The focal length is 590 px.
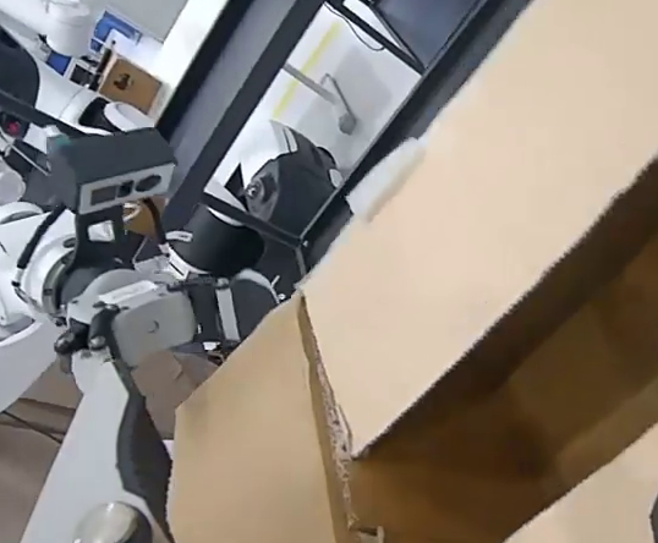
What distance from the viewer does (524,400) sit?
352mm

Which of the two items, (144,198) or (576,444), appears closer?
(576,444)

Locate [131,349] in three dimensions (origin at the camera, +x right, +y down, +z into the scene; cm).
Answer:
(-12.9, 5.8, 41.8)

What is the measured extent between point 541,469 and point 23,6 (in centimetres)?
155.8

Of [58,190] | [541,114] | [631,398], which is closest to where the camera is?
[541,114]

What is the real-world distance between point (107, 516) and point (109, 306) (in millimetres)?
339

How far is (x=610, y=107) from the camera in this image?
0.201 metres

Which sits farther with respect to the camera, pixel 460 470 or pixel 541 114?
pixel 460 470

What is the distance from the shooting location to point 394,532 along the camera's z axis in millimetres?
248

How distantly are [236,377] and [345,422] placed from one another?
0.104 m

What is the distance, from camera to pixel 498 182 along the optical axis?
0.786 ft

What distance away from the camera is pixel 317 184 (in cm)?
157.2

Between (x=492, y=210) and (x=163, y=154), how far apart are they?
9.84 inches

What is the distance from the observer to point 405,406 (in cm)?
24.2

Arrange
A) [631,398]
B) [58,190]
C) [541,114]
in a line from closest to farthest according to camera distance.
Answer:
[541,114] → [631,398] → [58,190]

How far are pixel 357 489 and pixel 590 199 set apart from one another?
0.158 metres

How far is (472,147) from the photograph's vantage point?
262 millimetres

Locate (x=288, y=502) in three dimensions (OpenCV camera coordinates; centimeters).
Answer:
(-1.9, 10.6, 26.4)

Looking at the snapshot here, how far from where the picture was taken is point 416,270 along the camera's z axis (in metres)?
0.266

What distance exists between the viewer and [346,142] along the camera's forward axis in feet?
6.526

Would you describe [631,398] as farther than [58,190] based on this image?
No

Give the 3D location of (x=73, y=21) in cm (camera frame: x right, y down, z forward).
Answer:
(-57.0, -54.6, 146.8)

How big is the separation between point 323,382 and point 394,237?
0.263ft
